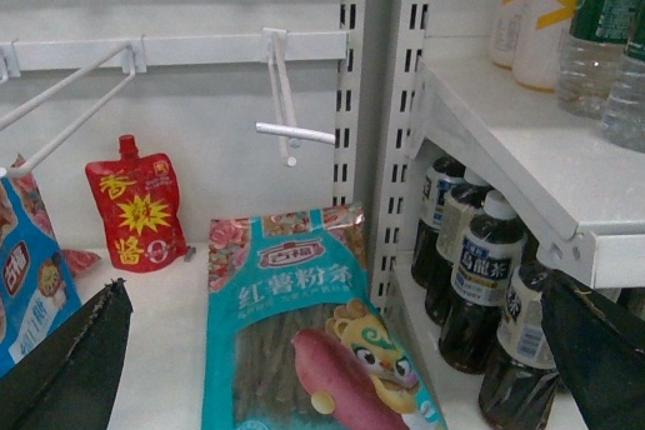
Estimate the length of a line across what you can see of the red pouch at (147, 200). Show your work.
Physical size: about 9.4 cm
Edges: (100, 214), (178, 191)
Size in the image = sqrt((178 - 100)^2 + (214 - 191)^2) = 81 px
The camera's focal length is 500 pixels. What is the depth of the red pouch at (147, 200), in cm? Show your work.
Depth = focal length * physical size / size in the image = 500 * 9.4 / 81 = 58.0 cm
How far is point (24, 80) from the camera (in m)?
0.544
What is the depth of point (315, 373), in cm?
42.5
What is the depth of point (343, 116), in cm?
61.7
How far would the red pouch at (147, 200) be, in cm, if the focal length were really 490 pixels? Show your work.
Depth = focal length * physical size / size in the image = 490 * 9.4 / 81 = 56.9 cm
